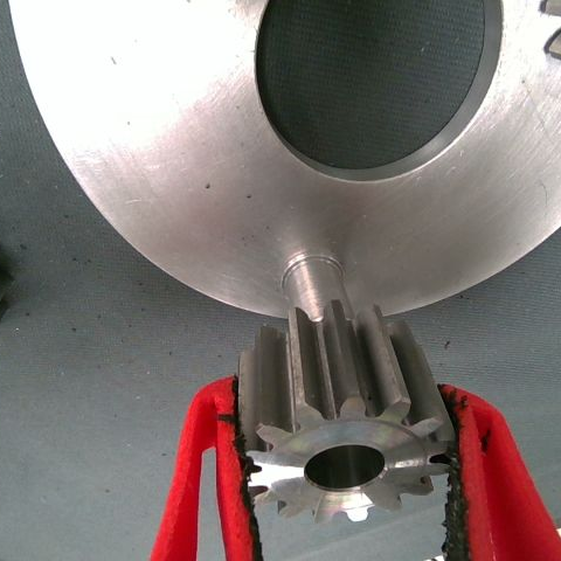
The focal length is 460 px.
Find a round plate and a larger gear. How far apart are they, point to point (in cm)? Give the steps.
Round plate: pixel (145, 88), depth ≈ 9.1 cm
Larger gear: pixel (347, 429), depth ≈ 7.8 cm
Gap across the image ≈ 7.5 cm
Depth gap = 9.1 − 7.8 = 1.3 cm
Total distance = √(gap across the image² + depth gap²) = √(7.5² + 1.3²) = 7.6 cm
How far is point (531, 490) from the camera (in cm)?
7.2
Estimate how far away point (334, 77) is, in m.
0.100
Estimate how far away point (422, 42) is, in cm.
9.9
